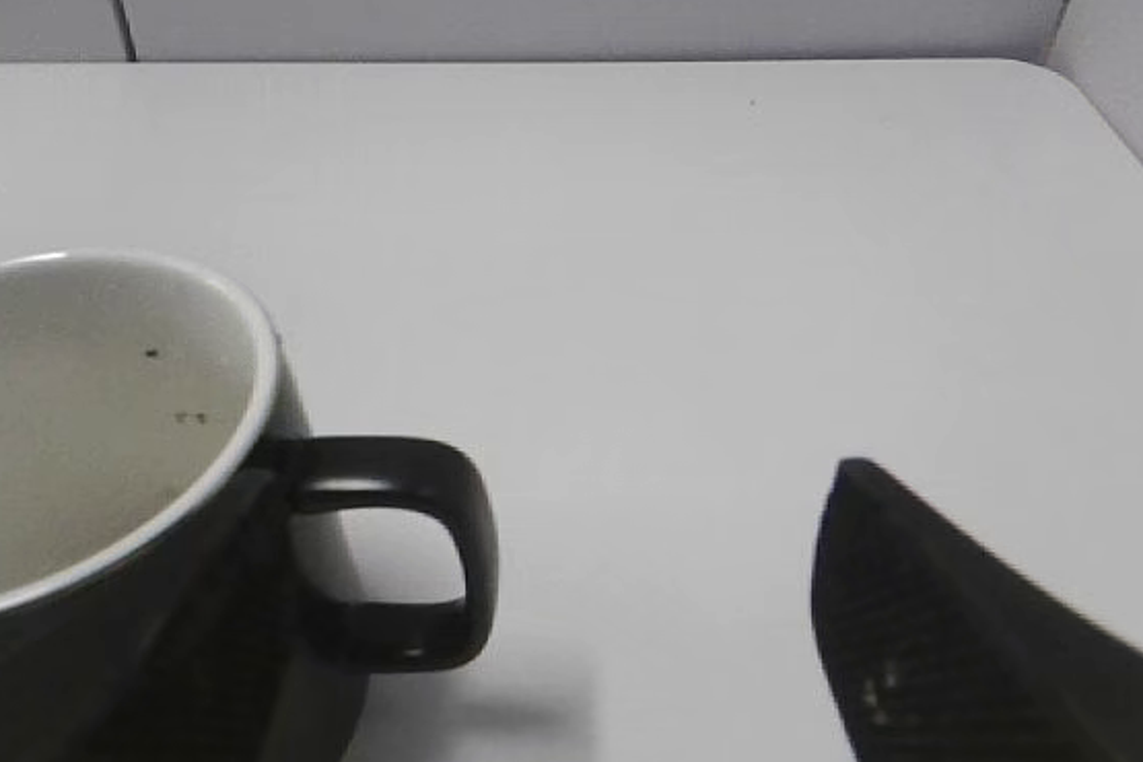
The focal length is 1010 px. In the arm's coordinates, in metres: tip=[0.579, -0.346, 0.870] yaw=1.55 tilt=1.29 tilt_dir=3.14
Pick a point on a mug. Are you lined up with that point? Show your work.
Mug: pixel (139, 666)
Going straight down, the gripper lands: below the picture
Error right in the picture ≈ -0.032 m
Error up in the picture ≈ -0.031 m (measured in the arm's xy plane; from this camera angle, the point appears above the landing spot)
Picture right, in the arm's axes = (cos(yaw), sin(yaw)) = (cos(1.55), sin(1.55)) = (0.021, 1.000)
Picture up, in the arm's axes = (-sin(yaw), cos(yaw)) = (-1.000, 0.021)
Move = error right × picture right + error up × picture up = -0.032 × (0.021, 1.000) + (-0.031) × (-1.000, 0.021) = (0.030, -0.033) m
New position = tip + move = (0.579, -0.346) + (0.030, -0.033) = (0.609, -0.379) m
Distance to move = √(0.030² + (-0.033)²) = 0.045 m
Lined up (within 0.02 m)? 0.045 ≥ 0.02, so no
